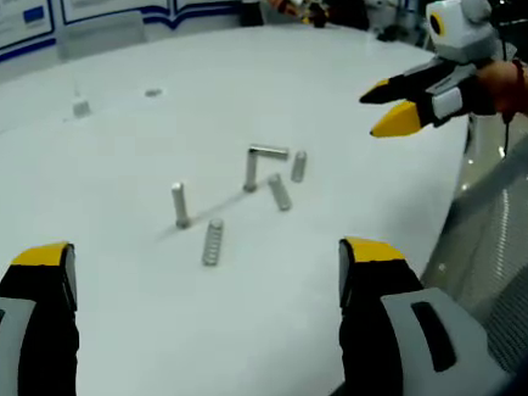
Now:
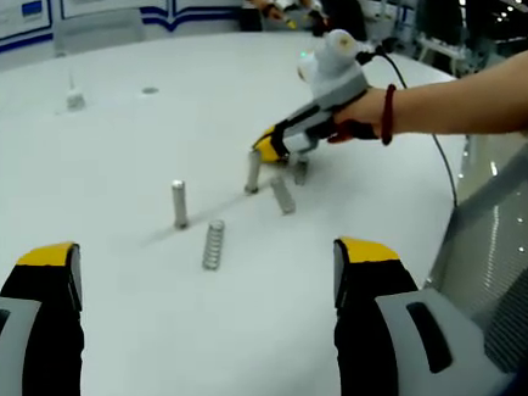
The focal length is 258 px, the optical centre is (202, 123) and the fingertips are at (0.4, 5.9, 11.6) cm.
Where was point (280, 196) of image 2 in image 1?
[277, 194]
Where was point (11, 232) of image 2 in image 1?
[20, 236]
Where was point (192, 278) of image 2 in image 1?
[193, 275]
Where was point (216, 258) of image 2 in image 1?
[215, 255]
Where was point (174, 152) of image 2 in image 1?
[176, 154]
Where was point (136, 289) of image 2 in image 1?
[141, 286]
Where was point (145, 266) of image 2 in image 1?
[149, 264]
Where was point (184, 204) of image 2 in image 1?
[184, 204]
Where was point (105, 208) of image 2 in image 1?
[110, 211]
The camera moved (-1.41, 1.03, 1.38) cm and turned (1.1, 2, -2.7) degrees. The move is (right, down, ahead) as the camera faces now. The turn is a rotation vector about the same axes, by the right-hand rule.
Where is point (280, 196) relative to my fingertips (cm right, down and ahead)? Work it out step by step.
Same point in image 1: (277, 194)
Lens distortion: small
Without the rotation = (277, 194) rotated by (-1.1, -2, 2.7) degrees = (264, 202)
Parallax in x = 264 - 280 = -16 px
Pixels from centre = 264 - 202 = 62 px
Depth = (focal length * move right - pixels from centre * move ahead) / parallax = (258 * (-1.41) - 62 * 1.38) / (-16) = (-363.78 - 85.56) / (-16) = -449.34 / (-16) = 28.1 cm
Right of the camera ~ 9.1 cm
Down from the camera ~ 8.5 cm
From the fingertips = (right, down, depth) - fingertips = (9.1, 8.5, 28.1) - (0.4, 5.9, 11.6) = (8.7, 2.6, 16.5) cm
Would the fingertips close on that exact spot? no
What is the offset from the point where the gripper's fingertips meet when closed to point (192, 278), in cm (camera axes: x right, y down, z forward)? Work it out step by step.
Same point in image 1: (193, 275)
Lens distortion: significant, but it mostly cancels in the depth
Without the rotation = (193, 275) rotated by (-1.1, -2, 2.7) degrees = (176, 281)
Parallax in x = 176 - 192 = -16 px
Pixels from centre = 176 - 202 = -26 px
Depth = (focal length * move right - pixels from centre * move ahead) / parallax = (258 * (-1.41) - (-26) * 1.38) / (-16) = (-363.78 - (-35.88)) / (-16) = -327.9 / (-16) = 20.5 cm
Right of the camera ~ -0.8 cm
Down from the camera ~ 14.1 cm
From the fingertips = (right, down, depth) - fingertips = (-0.8, 14.1, 20.5) - (0.4, 5.9, 11.6) = (-1.2, 8.2, 8.9) cm
Would the fingertips close on that exact spot? no
